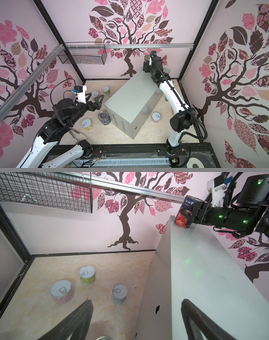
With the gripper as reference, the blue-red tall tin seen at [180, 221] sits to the right.
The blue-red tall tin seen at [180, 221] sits 40.6cm from the camera.
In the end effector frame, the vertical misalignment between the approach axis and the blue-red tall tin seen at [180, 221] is 1.6cm up.
